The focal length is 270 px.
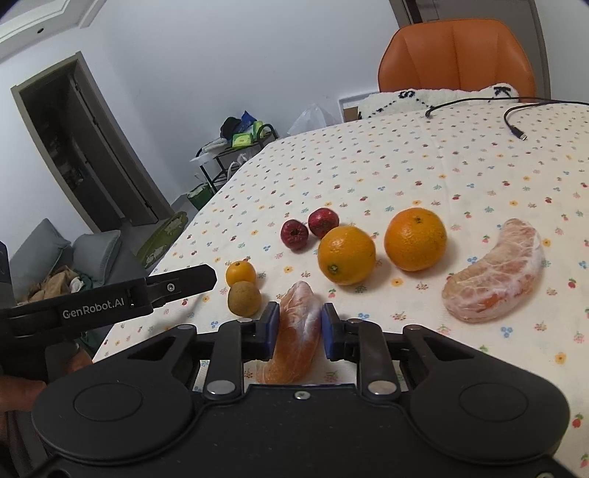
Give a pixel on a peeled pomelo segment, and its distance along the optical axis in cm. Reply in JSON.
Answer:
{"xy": [296, 330], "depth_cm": 12.6}

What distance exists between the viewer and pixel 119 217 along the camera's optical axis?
119.58 inches

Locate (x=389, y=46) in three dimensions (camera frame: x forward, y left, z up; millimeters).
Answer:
(650, -264, 601)

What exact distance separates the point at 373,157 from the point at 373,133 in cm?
8.6

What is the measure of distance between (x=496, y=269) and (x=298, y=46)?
5.625 ft

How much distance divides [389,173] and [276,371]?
23.0cm

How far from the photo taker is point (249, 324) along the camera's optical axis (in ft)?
0.333

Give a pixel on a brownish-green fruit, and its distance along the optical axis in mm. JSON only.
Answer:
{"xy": [244, 298], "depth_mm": 190}

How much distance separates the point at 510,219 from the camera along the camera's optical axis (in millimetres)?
154

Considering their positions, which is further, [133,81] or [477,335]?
[133,81]

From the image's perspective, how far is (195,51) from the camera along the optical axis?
1502mm

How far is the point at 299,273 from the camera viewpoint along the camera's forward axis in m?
0.215

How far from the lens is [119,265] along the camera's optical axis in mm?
1270

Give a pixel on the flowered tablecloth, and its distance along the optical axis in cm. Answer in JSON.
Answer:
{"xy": [368, 165], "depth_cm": 30.5}

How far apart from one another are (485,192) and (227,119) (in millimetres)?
1900

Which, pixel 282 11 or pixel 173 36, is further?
pixel 173 36

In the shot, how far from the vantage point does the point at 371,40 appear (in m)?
1.200

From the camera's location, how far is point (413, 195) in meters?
0.234

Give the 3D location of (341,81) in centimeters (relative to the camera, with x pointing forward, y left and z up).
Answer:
(143.7, -23.2, 97.6)

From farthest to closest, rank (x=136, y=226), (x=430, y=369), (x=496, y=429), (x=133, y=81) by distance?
(x=136, y=226) > (x=133, y=81) > (x=430, y=369) > (x=496, y=429)
